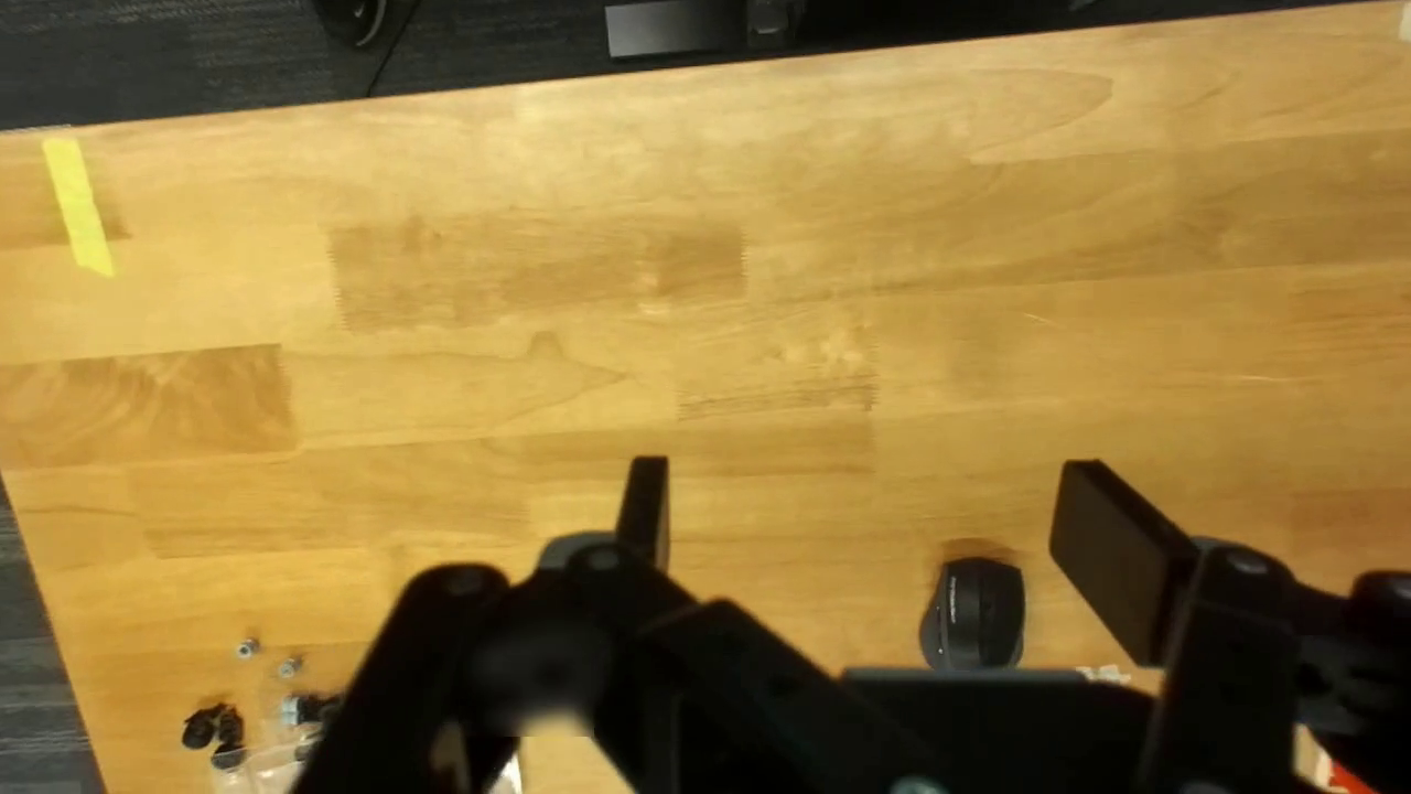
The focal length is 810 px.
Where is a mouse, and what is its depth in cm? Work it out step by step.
Pixel: (973, 611)
Edge pixels: (924, 613), (1024, 613)
Size in the image = 1024 − 924 = 100 px
Physical size ≈ 6.8 cm
Distance = focal length × physical size ÷ size in the image = 810 × 6.8 ÷ 100 = 55.1 cm
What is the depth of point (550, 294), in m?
0.540
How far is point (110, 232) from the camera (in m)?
0.546
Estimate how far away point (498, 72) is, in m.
1.328
